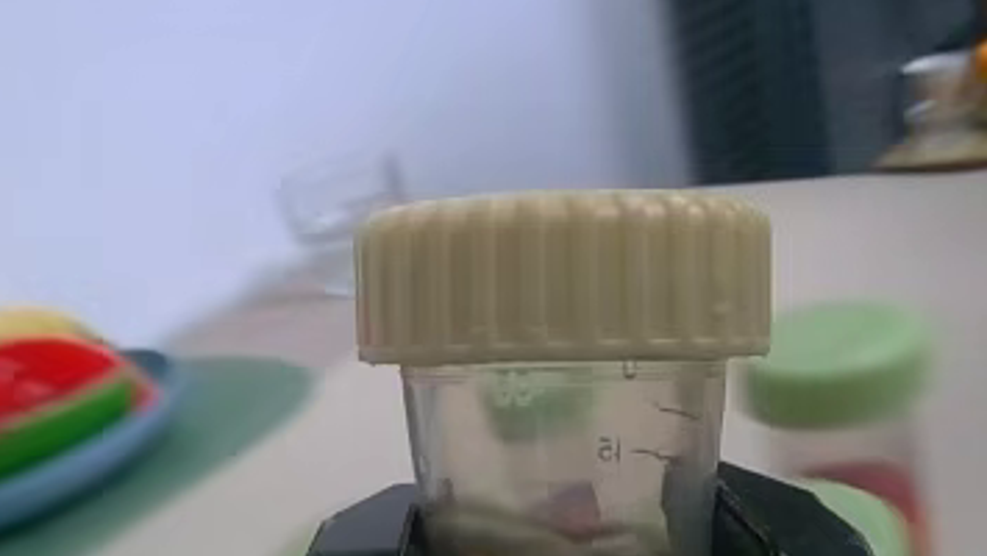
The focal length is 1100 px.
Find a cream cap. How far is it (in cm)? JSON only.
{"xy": [610, 273], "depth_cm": 7.5}
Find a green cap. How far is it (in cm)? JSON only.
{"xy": [843, 362], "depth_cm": 19.8}
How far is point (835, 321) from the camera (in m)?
0.212
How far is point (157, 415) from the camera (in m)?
0.553
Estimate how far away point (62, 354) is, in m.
0.566
